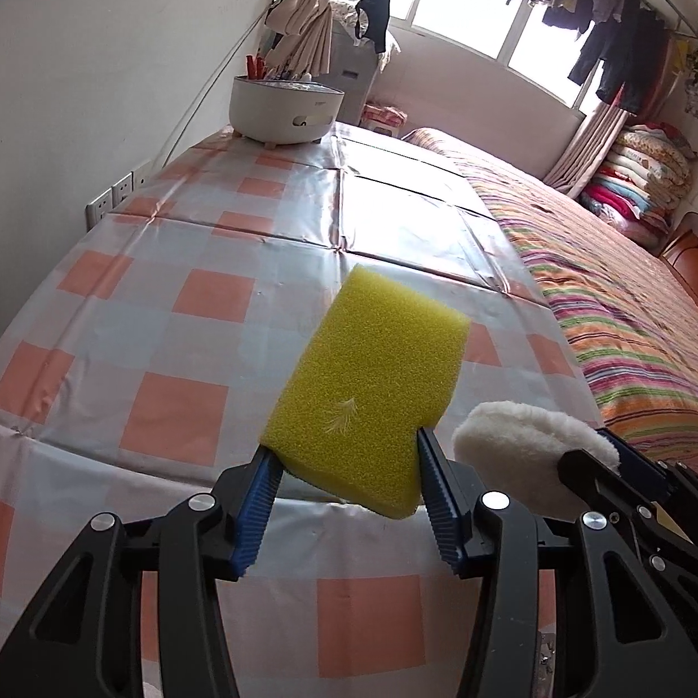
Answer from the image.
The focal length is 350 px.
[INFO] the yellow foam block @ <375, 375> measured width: 54mm
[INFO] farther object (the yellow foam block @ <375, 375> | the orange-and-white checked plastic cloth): The orange-and-white checked plastic cloth
